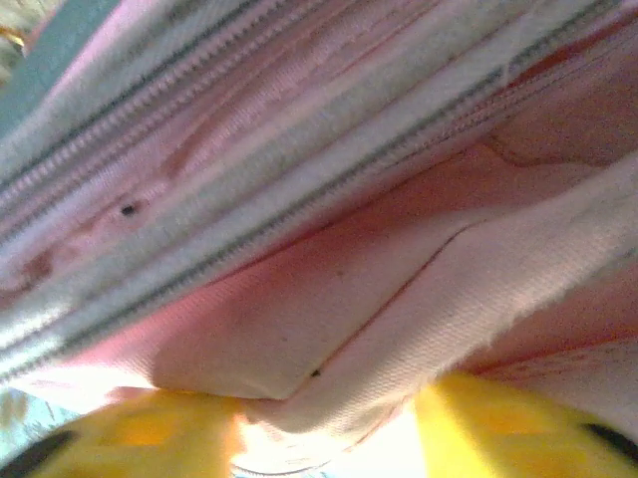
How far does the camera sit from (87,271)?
0.247 feet

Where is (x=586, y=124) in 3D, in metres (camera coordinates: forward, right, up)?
(0.079, 0.054, 0.023)

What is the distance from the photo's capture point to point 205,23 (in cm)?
6.7

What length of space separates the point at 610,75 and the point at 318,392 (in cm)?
8.6

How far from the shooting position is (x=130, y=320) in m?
0.08

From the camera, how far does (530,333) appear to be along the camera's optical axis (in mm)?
81

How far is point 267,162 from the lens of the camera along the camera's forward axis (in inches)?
2.79

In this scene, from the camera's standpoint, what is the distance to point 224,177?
0.236ft

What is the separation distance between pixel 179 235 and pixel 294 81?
36 mm

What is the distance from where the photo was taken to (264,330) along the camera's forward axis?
7.8 centimetres

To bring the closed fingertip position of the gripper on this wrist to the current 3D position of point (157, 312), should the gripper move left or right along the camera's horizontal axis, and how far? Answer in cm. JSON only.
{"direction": "left", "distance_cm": 3.4}

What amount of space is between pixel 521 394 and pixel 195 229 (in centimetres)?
7.0

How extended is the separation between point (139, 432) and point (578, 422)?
0.08 metres

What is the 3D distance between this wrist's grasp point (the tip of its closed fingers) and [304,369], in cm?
1.9

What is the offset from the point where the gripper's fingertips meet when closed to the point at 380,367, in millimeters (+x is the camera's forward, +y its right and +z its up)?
(-19, 10, 11)

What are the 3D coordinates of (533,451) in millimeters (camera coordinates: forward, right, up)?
(59, 32, -32)

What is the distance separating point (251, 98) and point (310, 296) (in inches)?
1.58

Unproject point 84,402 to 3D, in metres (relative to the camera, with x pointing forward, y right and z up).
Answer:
(0.092, -0.057, -0.039)

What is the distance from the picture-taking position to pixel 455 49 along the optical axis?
6.7 cm

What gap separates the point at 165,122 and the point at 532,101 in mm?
72

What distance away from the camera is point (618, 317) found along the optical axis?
80 millimetres
